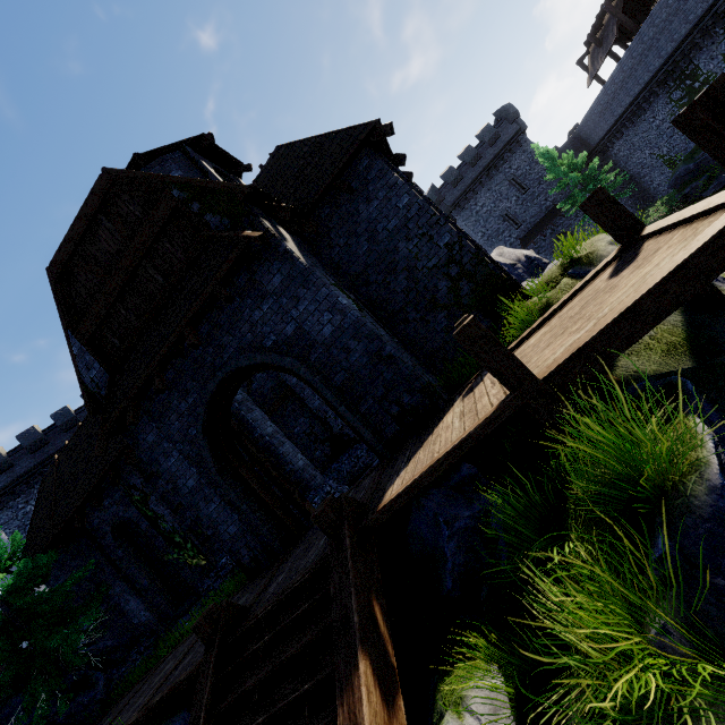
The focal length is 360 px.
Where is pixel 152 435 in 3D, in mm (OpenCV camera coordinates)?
(-5113, 1778, 8820)

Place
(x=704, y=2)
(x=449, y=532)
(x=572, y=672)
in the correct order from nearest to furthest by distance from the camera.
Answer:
(x=572, y=672) → (x=449, y=532) → (x=704, y=2)

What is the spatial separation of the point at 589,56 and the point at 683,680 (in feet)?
142

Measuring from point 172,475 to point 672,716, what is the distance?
9337 millimetres

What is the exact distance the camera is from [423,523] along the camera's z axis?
4.75m

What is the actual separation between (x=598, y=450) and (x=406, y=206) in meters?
8.05

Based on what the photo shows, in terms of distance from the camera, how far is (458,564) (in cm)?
427

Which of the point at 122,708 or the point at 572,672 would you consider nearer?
the point at 572,672

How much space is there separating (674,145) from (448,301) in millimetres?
34562

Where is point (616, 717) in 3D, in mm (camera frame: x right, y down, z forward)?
(1329, 1856, 1895)

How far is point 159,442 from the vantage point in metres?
8.80

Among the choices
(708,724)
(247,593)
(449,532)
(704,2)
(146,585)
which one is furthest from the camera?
(704,2)

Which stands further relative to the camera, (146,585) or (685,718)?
(146,585)

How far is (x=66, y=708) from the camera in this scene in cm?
1036

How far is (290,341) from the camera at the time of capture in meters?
7.61

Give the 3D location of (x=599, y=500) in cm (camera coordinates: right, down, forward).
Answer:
(186, 108, 284)

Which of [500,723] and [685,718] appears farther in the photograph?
[500,723]

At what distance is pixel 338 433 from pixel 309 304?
10.2 metres

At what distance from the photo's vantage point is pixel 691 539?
92.4 inches

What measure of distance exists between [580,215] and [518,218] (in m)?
5.81

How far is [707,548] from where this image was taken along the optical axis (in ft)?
7.52

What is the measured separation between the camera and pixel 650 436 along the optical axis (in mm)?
3020

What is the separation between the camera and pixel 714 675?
201 cm
